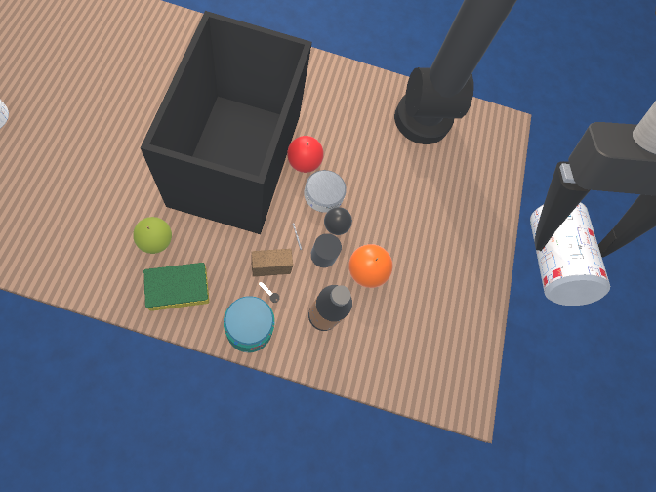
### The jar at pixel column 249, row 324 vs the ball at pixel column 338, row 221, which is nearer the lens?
The jar

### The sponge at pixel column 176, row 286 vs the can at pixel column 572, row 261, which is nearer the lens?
The can

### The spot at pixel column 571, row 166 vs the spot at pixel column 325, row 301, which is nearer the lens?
The spot at pixel column 571, row 166

